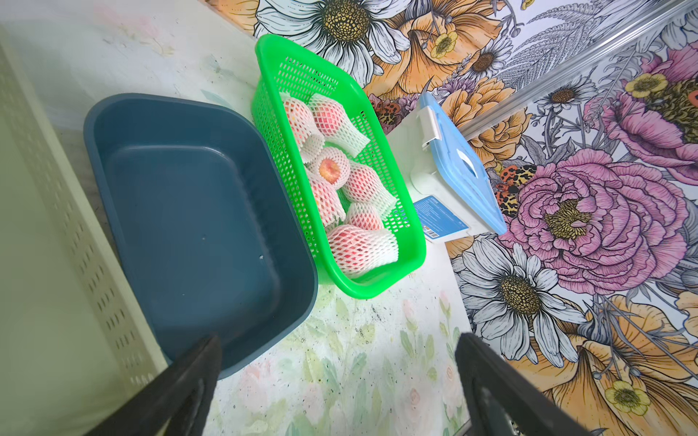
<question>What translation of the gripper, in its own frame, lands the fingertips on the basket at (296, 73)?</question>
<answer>left by 3.0 inches / up by 3.8 inches / forward by 16.3 inches</answer>
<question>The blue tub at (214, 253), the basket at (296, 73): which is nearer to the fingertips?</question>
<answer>the blue tub</answer>
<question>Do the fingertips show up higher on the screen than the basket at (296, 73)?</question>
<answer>no</answer>
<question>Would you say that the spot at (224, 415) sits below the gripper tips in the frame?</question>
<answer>yes</answer>
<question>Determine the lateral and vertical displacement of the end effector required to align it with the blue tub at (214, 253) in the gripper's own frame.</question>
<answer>left by 5.6 inches / down by 3.0 inches</answer>
